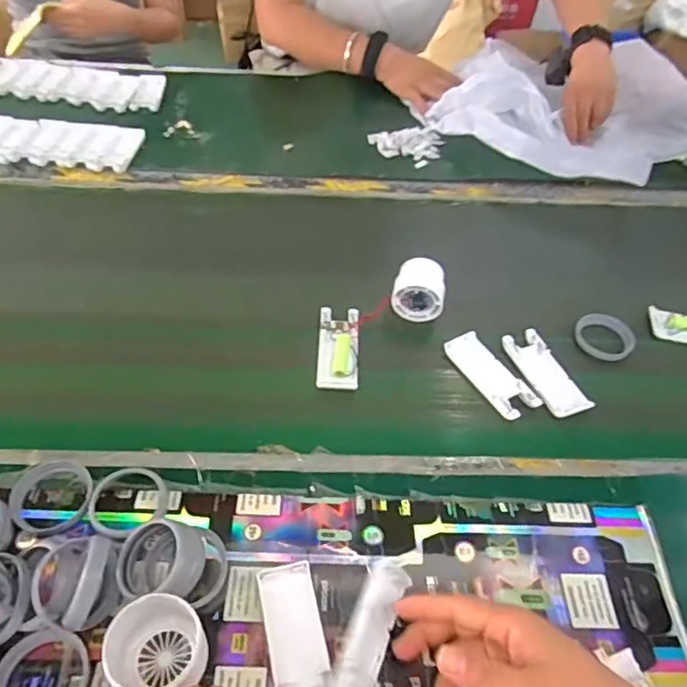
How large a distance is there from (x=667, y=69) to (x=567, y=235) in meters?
0.333

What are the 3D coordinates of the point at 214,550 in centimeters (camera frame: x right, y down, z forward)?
(-9.7, 15.6, 43.1)

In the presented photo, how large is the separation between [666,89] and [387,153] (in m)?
0.443

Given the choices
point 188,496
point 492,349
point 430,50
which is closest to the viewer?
point 188,496

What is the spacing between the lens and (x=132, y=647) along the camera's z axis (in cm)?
38.4

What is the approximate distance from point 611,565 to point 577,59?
75.9 centimetres

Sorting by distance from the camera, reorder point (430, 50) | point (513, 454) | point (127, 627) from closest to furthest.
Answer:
point (127, 627) < point (513, 454) < point (430, 50)

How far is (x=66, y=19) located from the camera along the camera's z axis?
39.93 inches

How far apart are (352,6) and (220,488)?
85.8 cm

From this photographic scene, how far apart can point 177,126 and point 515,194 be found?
50.6 cm

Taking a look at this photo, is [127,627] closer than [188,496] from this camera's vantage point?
Yes

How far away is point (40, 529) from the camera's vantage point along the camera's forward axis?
17.03 inches

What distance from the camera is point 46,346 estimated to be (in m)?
0.653

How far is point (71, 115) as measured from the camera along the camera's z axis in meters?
0.863

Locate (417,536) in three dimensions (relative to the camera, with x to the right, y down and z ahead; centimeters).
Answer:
(5.9, 15.4, 45.6)

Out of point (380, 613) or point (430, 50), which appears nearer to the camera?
point (380, 613)

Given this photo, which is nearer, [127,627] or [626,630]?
[127,627]

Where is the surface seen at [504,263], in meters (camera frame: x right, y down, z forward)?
(0.224, -0.112, 0.793)

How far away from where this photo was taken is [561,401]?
1.820 feet

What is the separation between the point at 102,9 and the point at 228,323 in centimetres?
72.4

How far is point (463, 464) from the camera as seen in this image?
19.90 inches

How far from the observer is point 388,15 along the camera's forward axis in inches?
38.85

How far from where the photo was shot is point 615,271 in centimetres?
77.6
